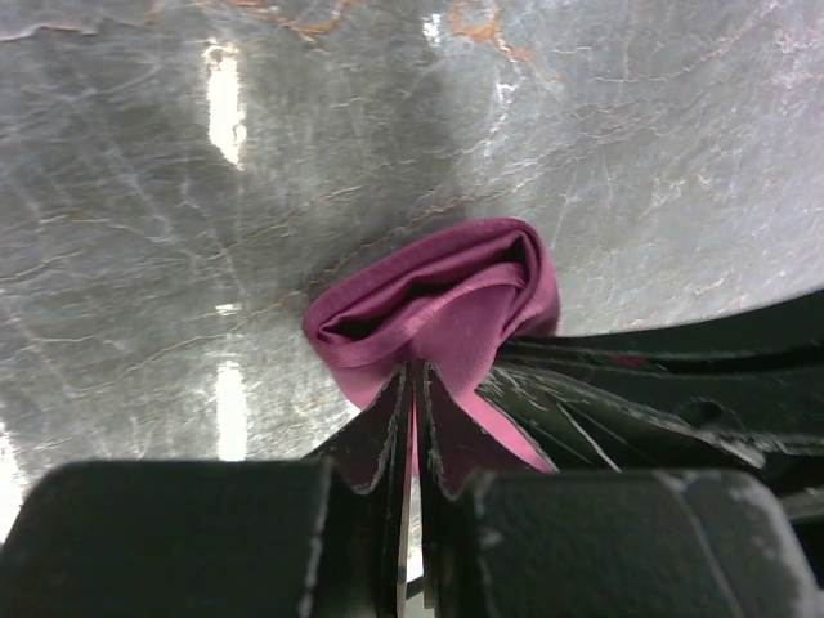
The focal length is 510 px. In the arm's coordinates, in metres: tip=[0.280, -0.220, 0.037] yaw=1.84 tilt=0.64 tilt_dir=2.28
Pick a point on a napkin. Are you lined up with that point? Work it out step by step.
Napkin: pixel (431, 303)
Going straight down, the gripper lands at: (365, 324)
Error right in the picture ≈ 0.008 m
Error up in the picture ≈ 0.019 m
Picture right, in the arm's axes = (cos(yaw), sin(yaw)) = (cos(1.84), sin(1.84)) = (-0.266, 0.964)
Picture up, in the arm's axes = (-sin(yaw), cos(yaw)) = (-0.964, -0.266)
Move = error right × picture right + error up × picture up = 0.008 × (-0.266, 0.964) + 0.019 × (-0.964, -0.266) = (-0.020, 0.003) m
Goal = tip + move = (0.280, -0.220) + (-0.020, 0.003) = (0.260, -0.217) m
Length of the move = √((-0.020)² + 0.003²) = 0.02022 m
Lined up (within 0.02 m)? 0.02022 ≥ 0.02, so no
